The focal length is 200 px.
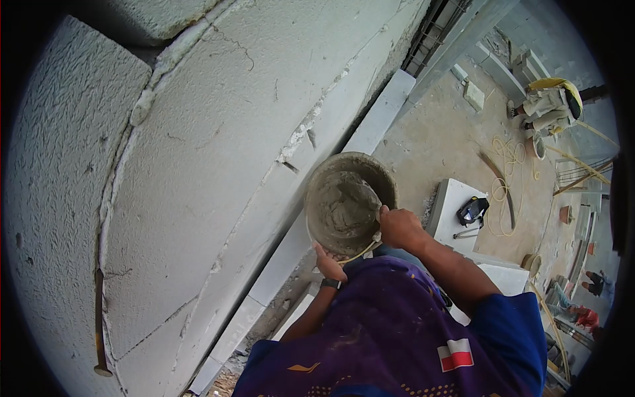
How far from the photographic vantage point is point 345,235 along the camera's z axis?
63.6 centimetres

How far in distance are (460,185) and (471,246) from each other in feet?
1.562

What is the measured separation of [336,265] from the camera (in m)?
0.522

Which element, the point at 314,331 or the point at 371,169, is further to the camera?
the point at 371,169

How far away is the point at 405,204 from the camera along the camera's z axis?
1304mm

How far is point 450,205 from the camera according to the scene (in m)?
1.128

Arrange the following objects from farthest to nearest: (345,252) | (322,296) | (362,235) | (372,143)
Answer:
(372,143) > (362,235) > (345,252) > (322,296)

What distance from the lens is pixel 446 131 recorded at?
1.294 metres

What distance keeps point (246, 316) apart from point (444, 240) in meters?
1.251

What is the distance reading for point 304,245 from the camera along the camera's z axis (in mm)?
750

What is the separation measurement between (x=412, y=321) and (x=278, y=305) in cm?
143.7

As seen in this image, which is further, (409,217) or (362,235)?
(362,235)

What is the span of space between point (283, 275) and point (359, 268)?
1.127ft

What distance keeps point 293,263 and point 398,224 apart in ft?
1.587

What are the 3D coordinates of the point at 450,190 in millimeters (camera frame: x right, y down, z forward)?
(868, -79, 1120)

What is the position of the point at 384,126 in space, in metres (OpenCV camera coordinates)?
(0.260, -0.296, 0.728)

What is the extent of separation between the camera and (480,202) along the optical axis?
1.052 metres

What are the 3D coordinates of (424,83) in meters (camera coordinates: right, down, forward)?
(0.380, -0.424, 0.556)

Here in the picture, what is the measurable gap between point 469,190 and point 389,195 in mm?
990

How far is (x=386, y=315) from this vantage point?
282 mm

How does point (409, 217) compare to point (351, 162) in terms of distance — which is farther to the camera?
point (351, 162)

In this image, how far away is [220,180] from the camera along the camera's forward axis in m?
0.150

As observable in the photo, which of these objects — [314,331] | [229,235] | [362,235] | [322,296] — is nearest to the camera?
[229,235]
